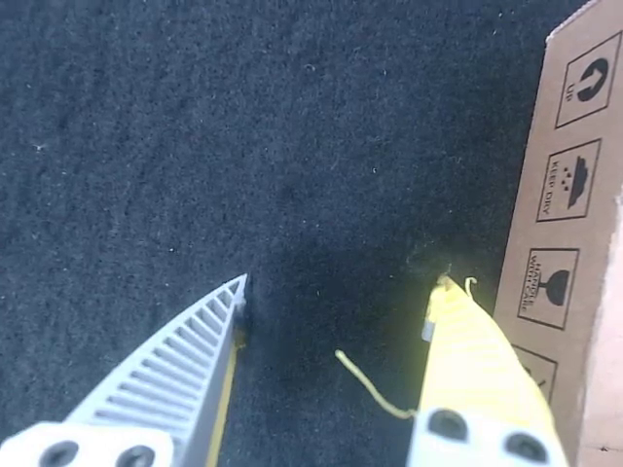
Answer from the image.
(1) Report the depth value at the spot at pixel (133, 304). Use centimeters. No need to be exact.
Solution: Depth: 15cm.
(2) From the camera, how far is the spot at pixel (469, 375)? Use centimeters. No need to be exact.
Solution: Its depth is about 9cm.
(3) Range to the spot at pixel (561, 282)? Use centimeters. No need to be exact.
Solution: 12cm or so.
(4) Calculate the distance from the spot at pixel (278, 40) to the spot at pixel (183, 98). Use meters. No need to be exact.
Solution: It's about 0.04m.
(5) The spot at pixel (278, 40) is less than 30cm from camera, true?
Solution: yes
